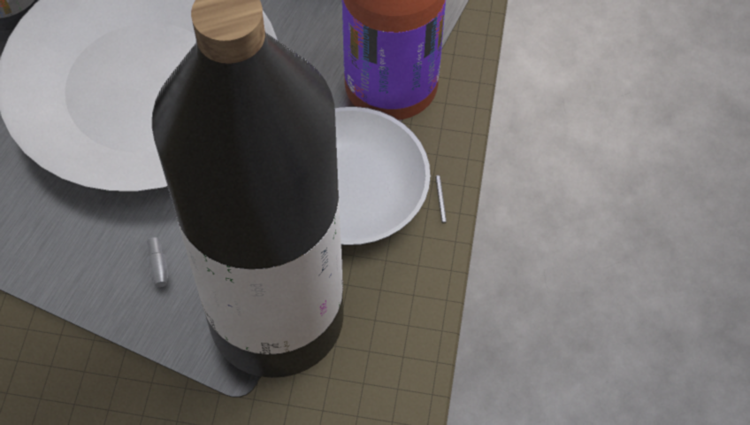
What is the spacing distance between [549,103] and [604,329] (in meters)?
0.35

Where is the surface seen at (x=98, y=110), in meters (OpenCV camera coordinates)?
(-0.197, -0.073, 0.841)

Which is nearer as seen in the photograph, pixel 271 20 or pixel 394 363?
pixel 394 363

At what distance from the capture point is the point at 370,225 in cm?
79.6

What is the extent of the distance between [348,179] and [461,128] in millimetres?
92

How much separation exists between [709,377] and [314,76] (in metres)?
1.06

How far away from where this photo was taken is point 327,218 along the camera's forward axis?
0.61m

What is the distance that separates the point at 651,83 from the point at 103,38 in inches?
40.20

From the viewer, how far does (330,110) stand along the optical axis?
0.56m

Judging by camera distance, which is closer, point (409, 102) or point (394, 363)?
point (394, 363)

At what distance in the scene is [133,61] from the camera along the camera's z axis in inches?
33.93

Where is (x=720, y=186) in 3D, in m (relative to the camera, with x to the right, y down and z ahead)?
(0.472, -0.036, 1.616)

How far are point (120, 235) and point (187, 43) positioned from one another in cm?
16.1

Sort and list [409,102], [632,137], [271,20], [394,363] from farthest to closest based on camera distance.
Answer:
[632,137]
[271,20]
[409,102]
[394,363]

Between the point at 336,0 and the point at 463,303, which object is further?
the point at 336,0

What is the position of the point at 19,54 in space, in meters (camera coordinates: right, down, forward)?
(-0.254, -0.113, 0.844)

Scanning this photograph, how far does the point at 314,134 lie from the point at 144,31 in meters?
0.37

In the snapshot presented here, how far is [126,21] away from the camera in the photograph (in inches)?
34.57

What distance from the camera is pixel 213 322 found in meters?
0.71

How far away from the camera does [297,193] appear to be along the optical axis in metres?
0.56

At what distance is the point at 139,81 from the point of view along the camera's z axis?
853 mm

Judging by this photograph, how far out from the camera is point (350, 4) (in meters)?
0.75

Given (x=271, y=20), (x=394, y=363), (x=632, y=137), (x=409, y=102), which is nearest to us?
(x=394, y=363)
